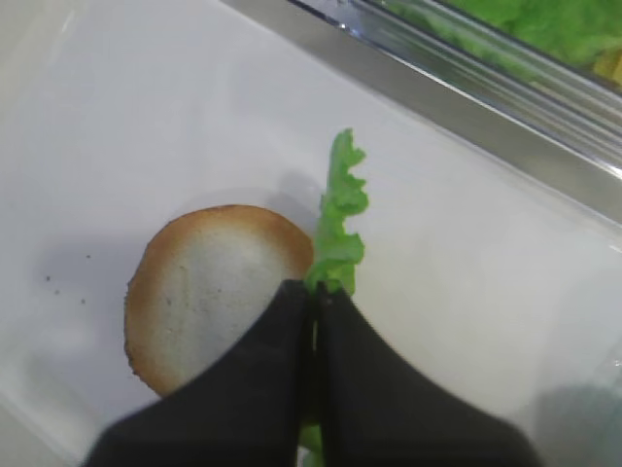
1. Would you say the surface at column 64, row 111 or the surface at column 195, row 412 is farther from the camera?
The surface at column 64, row 111.
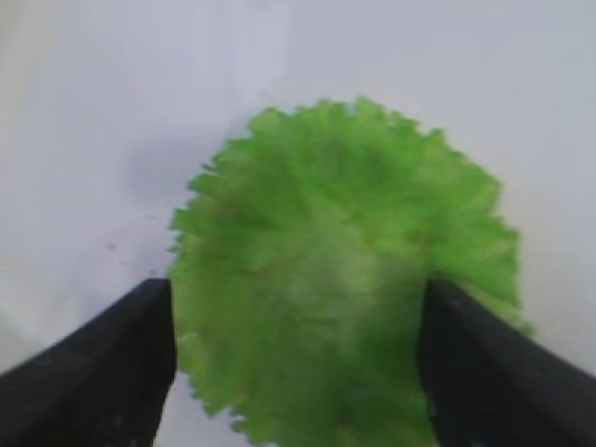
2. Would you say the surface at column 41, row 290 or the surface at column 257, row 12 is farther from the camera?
The surface at column 41, row 290.
